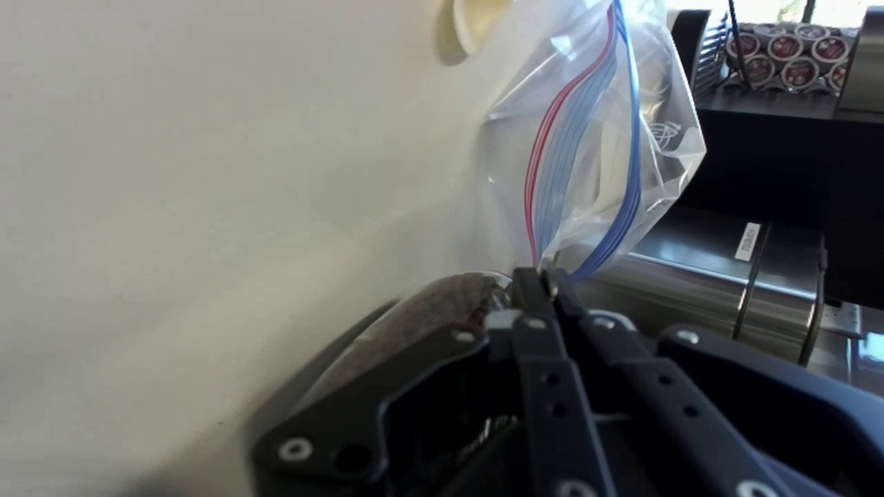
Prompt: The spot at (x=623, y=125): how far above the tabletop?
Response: ~76 mm.

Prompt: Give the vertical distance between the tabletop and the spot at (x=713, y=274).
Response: ~132 mm.

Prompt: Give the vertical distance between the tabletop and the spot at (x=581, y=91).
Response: ~54 mm.

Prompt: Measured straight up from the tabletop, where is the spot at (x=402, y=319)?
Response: ~41 mm.

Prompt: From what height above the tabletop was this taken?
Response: ~177 mm.

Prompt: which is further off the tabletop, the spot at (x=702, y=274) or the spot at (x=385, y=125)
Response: The spot at (x=702, y=274).

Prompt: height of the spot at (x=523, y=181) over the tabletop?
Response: ~34 mm.

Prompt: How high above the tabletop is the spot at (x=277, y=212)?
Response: ~0 mm.

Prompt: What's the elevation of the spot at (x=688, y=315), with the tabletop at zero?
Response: ~124 mm.

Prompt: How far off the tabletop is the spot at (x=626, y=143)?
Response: ~80 mm.

